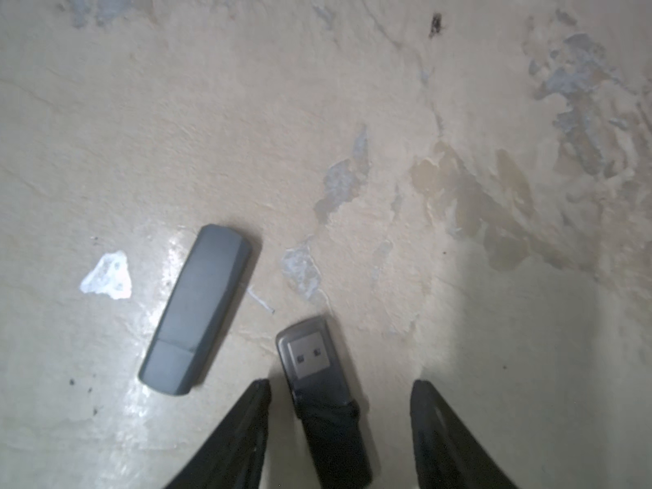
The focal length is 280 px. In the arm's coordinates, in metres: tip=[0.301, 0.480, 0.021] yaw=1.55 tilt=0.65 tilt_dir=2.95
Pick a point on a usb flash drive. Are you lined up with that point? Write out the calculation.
Usb flash drive: at (314, 364)
Where the gripper would land if it went straight down: (343, 398)
Gap right in the image ~ -0.010 m
Gap up in the image ~ 0.010 m
Image right, in the arm's axes = (cos(yaw), sin(yaw)) = (cos(1.55), sin(1.55)) = (0.021, 1.000)
Image up, in the arm's axes = (-sin(yaw), cos(yaw)) = (-1.000, 0.021)
Move = gap right * image right + gap up * image up = -0.010 * (0.021, 1.000) + 0.010 * (-1.000, 0.021) = (-0.010, -0.010) m
Target = tip + move = (0.301, 0.480) + (-0.010, -0.010) = (0.291, 0.470) m
Length of the move = sqrt((-0.010)**2 + (-0.010)**2) = 0.014 m
Lined up (within 0.02 m)? 0.014 < 0.02, so yes
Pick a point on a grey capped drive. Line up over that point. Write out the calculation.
Grey capped drive: at (198, 305)
Where the gripper would land if it went straight down: (343, 398)
Gap right in the image ~ -0.052 m
Gap up in the image ~ 0.029 m
Image right, in the arm's axes = (cos(yaw), sin(yaw)) = (cos(1.55), sin(1.55)) = (0.021, 1.000)
Image up, in the arm's axes = (-sin(yaw), cos(yaw)) = (-1.000, 0.021)
Move = gap right * image right + gap up * image up = -0.052 * (0.021, 1.000) + 0.029 * (-1.000, 0.021) = (-0.030, -0.051) m
Target = tip + move = (0.301, 0.480) + (-0.030, -0.051) = (0.271, 0.429) m
Length of the move = sqrt((-0.030)**2 + (-0.051)**2) = 0.059 m
Lined up to begin with (within 0.02 m)? 0.059 >= 0.02, so no
